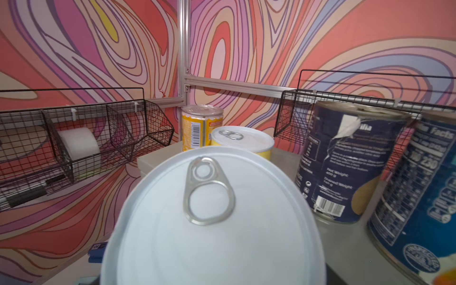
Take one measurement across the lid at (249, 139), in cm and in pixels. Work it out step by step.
Physical size ≈ 7.5 cm
Endpoints: (212, 131), (273, 144)
Size in pixels = √((273 - 212)² + (144 - 131)²) = 62 px
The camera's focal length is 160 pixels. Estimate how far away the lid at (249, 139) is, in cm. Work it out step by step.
Depth = focal length × physical size / size in pixels = 160 × 7.5 / 62 = 19.4 cm
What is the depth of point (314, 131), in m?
0.171
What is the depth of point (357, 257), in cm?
13.4
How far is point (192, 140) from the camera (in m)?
0.240
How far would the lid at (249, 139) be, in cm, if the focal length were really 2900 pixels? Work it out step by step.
Depth = focal length × physical size / size in pixels = 2900 × 7.5 / 62 = 350.8 cm
